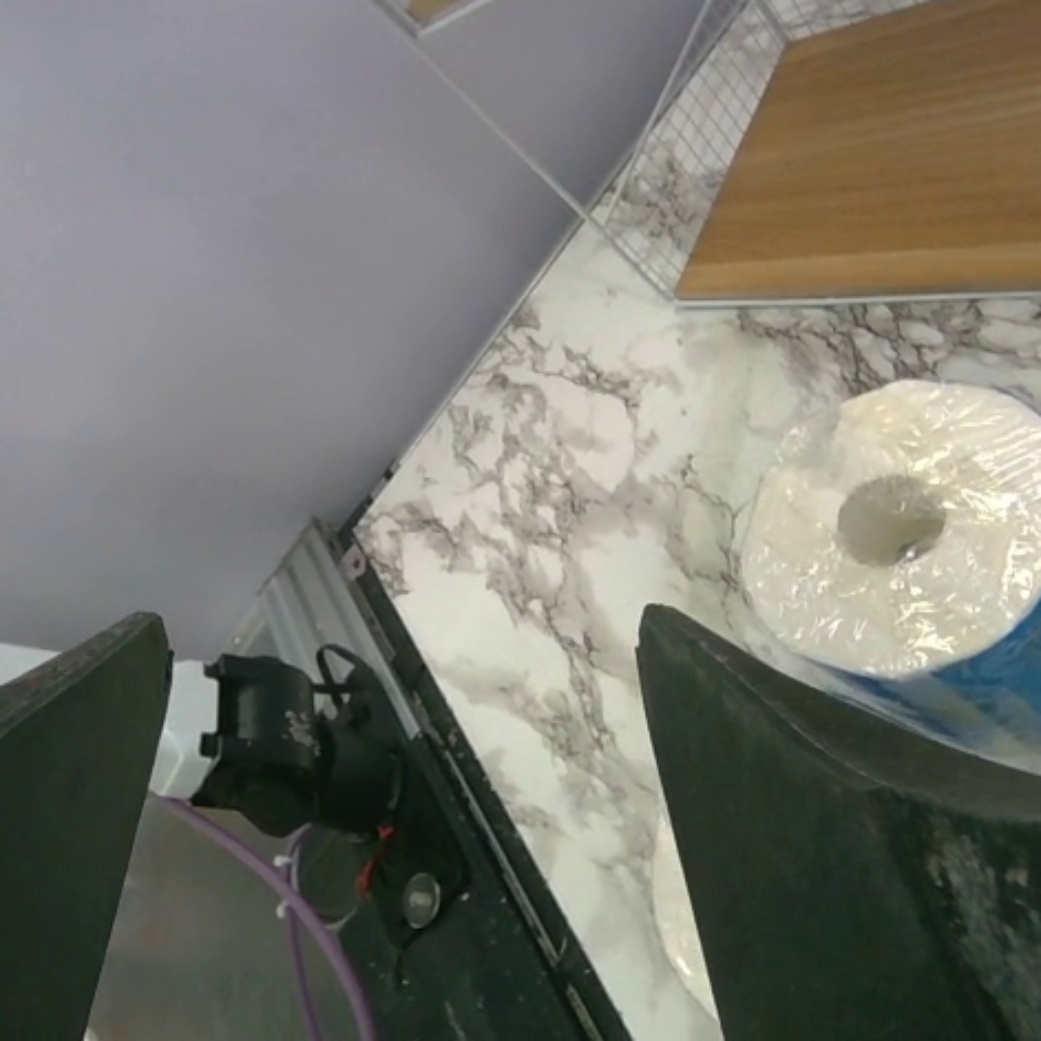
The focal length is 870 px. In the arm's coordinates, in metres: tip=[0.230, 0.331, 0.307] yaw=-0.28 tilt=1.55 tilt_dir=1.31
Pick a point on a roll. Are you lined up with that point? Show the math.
Roll: pixel (938, 553)
Spot straight below the gripper: (981, 915)
Error right in the image ≈ 0.051 m (as if seen from straight overhead; perspective puts the point's pixel left of the landing spot)
Error up in the image ≈ 0.082 m
Image right, in the arm's axes = (cos(yaw), sin(yaw)) = (cos(-0.28), sin(-0.28)) = (0.961, -0.276)
Image up, in the arm's axes = (-sin(yaw), cos(yaw)) = (0.276, 0.961)
Move = error right × image right + error up × image up = 0.051 × (0.961, -0.276) + 0.082 × (0.276, 0.961) = (0.072, 0.065) m
Target = tip + move = (0.230, 0.331) + (0.072, 0.065) = (0.302, 0.396) m
Distance to move = √(0.072² + 0.065²) = 0.097 m
Lined up (within 0.02 m)? 0.097 ≥ 0.02, so no
